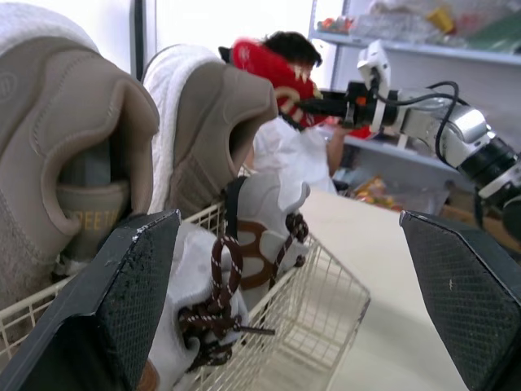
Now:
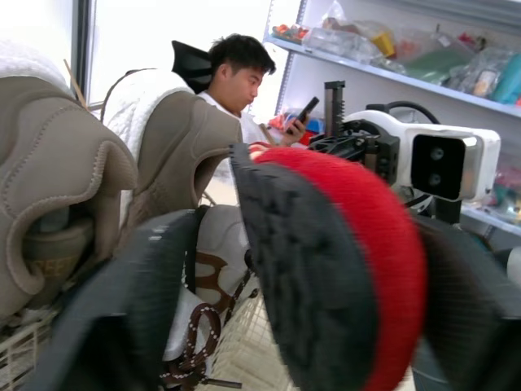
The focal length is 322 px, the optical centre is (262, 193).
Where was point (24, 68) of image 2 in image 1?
[53, 29]
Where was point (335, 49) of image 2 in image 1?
[385, 33]
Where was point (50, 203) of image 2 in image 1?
[74, 140]
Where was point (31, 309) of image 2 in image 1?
[76, 261]
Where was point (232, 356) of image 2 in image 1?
[286, 339]
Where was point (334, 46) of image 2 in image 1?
[383, 30]
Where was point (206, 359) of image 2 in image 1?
[231, 298]
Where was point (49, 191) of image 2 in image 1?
[72, 129]
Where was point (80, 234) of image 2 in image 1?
[116, 191]
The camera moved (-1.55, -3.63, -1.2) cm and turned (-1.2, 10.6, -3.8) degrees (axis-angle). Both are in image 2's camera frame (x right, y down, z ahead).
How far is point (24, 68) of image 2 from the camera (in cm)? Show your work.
Match in image 1: (53, 29)
Lens distortion: small
With the camera's turn undone = (53, 29) rotated by (1.2, -10.6, 3.8) degrees = (-34, -24)
Shift in y = -24 − 68 = -92 px
Pixels from centre = -24 − 193 = -217 px
Depth = (focal length × move down − pixels from centre × move ahead) ÷ shift = (322 × (-3.63) − (-217) × (-1.2)) ÷ (-92) = (-1168.86 − 260.4) ÷ (-92) = -1429.26 ÷ (-92) = 15.5 cm
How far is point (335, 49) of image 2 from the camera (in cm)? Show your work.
Match in image 1: (385, 33)
Lens distortion: small
With the camera's turn undone = (385, 33) rotated by (1.2, -10.6, 3.8) degrees = (331, 40)
Shift in y = 40 − 49 = -9 px, too small to triangulate
Estimated depth ≈ 150.5 cm
